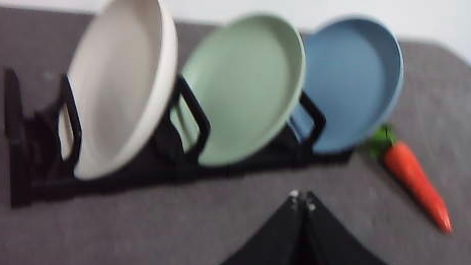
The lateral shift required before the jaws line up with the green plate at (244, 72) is 7.1 centimetres to the left.
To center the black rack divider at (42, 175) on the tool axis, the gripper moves 24.7 centimetres to the left and 13.6 centimetres down.
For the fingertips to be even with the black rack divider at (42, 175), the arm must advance 27.6 centimetres.
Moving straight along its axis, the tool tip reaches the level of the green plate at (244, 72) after 43.5 centimetres.
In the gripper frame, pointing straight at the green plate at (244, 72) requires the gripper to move down.
